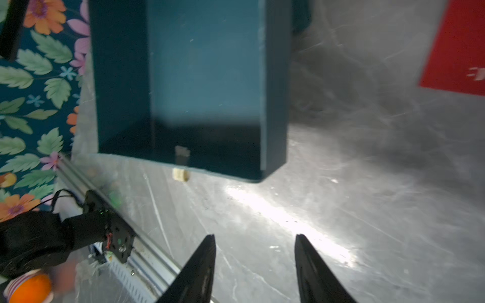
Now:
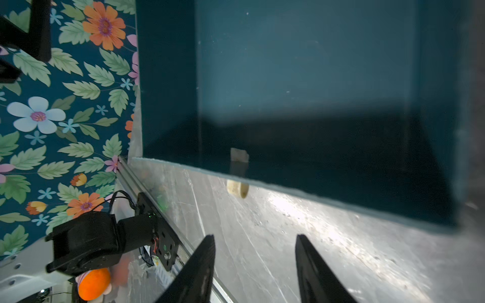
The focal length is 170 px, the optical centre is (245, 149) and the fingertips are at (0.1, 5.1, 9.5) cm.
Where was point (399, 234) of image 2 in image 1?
[300, 203]
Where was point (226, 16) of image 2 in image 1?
[174, 36]
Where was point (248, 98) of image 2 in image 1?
[194, 106]
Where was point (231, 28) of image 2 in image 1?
[179, 47]
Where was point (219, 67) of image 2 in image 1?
[169, 78]
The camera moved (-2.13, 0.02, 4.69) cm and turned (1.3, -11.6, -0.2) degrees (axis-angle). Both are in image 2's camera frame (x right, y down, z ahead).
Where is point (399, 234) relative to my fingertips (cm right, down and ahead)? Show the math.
Same point in image 1: (300, 203)
Lens distortion: small
Without the rotation = (300, 203) rotated by (-1.3, 11.6, 0.2) degrees = (342, 213)
Parallax in x = 342 - 399 = -57 px
Pixels from centre = 342 - 245 = 97 px
Depth = (focal length × move right - pixels from centre × move ahead) / parallax = (170 × (-2.13) - 97 × 4.69) / (-57) = (-362.1 - 454.93) / (-57) = -817.03 / (-57) = 14.3 cm
Right of the camera ≈ 13.0 cm
Down from the camera ≈ 6.7 cm
From the fingertips = (right, down, depth) - fingertips = (13.0, 6.7, 14.3) - (0.1, 5.1, 9.5) = (12.9, 1.6, 4.8) cm
Would closing now pinch that exact spot? no
